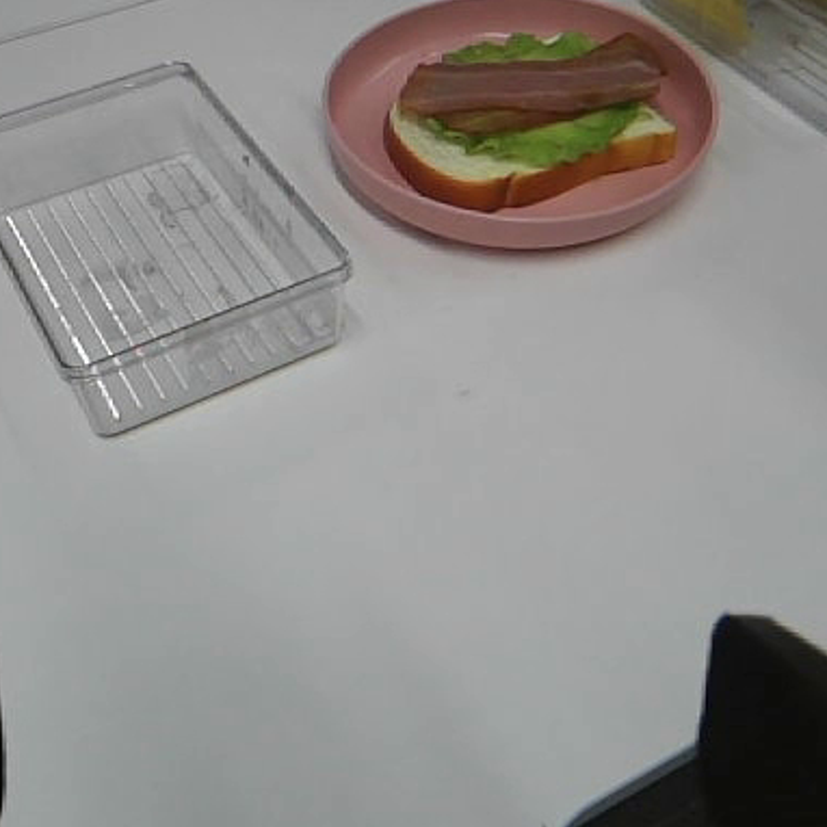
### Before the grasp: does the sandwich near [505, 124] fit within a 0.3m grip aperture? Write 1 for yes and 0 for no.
1

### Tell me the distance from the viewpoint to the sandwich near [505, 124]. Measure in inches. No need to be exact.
22in

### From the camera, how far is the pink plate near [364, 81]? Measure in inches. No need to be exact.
24in

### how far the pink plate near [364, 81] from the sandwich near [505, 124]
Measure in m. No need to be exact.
0.10m

